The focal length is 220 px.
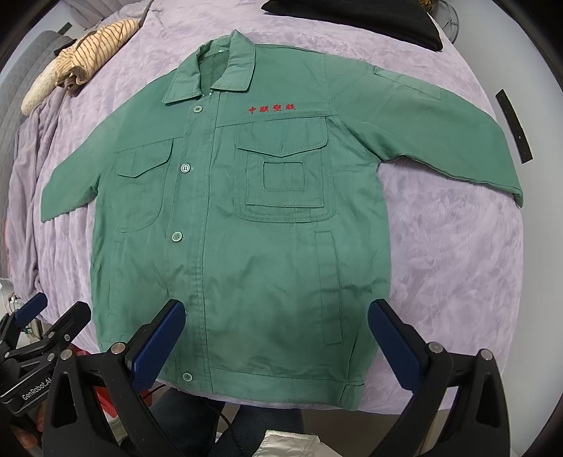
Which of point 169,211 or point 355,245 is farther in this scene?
point 169,211

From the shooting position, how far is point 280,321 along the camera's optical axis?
230mm

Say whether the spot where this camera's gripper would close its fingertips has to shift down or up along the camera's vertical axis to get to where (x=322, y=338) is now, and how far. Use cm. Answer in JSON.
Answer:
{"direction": "down", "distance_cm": 7.7}

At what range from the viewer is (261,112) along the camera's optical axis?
262mm

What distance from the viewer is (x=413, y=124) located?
0.744 feet

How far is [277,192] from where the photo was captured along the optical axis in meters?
0.25

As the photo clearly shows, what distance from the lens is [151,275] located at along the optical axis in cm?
26.4

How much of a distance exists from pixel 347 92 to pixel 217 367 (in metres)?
0.42

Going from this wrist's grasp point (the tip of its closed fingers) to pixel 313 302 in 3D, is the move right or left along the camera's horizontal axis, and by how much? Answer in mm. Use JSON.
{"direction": "right", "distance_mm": 39}

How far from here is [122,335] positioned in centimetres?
26.8

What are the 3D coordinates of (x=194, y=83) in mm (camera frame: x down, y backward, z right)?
(-265, -285, -142)

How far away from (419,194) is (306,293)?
18.5 cm

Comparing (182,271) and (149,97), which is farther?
(149,97)

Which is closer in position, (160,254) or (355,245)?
(355,245)

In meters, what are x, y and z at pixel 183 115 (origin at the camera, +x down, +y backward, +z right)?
(-0.196, -0.285, -0.148)

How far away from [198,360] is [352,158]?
0.33 metres

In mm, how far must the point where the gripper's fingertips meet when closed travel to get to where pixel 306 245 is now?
115

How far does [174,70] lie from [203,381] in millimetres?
539

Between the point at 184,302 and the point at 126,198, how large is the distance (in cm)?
20.1

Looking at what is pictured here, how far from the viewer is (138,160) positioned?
11.48 inches

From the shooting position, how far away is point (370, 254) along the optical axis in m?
0.22

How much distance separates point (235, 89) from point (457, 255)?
38.8 centimetres

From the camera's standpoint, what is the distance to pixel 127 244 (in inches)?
11.02

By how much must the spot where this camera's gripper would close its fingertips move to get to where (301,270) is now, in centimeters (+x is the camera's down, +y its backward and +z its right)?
(0.0, -10.4, 2.7)

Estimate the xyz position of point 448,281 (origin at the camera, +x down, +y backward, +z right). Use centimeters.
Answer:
(5.5, -20.2, 21.4)
